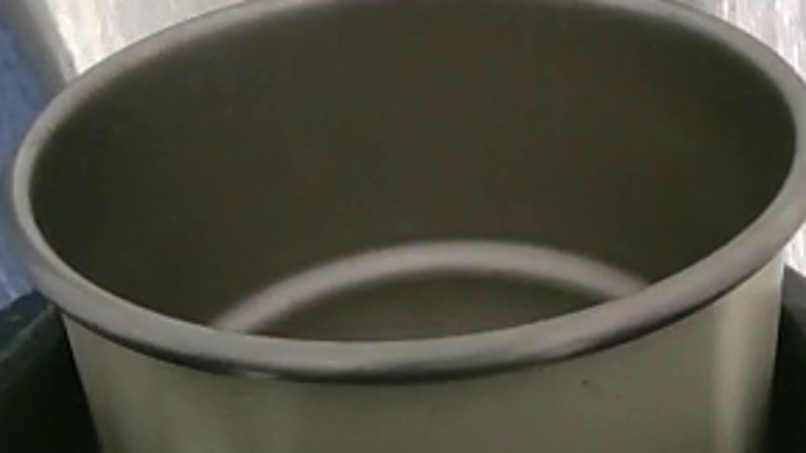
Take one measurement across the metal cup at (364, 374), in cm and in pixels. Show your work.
True size ≈ 6.2 cm
Edges: (82, 374), (771, 374)
Apparent size = 771 − 82 = 689 px
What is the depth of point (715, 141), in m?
0.122
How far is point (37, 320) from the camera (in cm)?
10.8
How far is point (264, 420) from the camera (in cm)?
8.1
